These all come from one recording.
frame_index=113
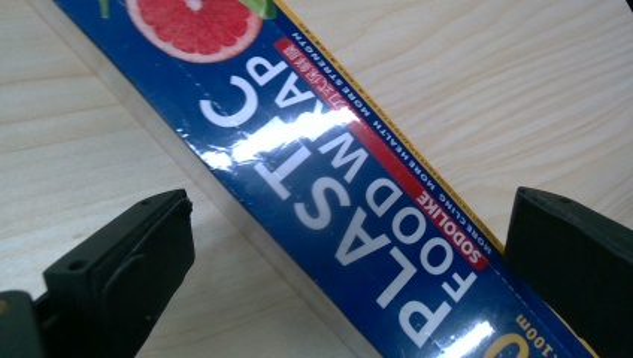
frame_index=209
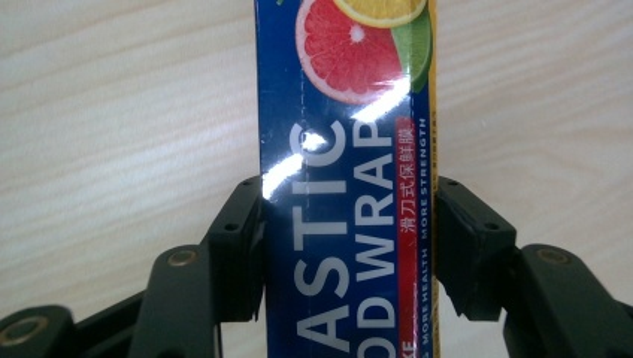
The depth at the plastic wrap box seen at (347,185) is 8.4 centimeters.
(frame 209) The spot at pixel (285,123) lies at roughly 8.5 centimeters from the camera.
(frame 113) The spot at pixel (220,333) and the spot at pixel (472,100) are 17.0 centimeters apart.
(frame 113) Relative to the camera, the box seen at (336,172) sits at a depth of 8.4 centimeters.
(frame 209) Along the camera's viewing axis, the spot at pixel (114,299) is 13.4 centimeters out.
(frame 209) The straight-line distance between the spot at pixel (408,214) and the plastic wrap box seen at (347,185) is 1.7 centimeters.
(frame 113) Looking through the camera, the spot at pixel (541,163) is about 18.4 centimeters away.
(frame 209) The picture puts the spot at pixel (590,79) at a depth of 15.5 centimeters.
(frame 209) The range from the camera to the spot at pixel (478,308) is 7.3 centimeters.
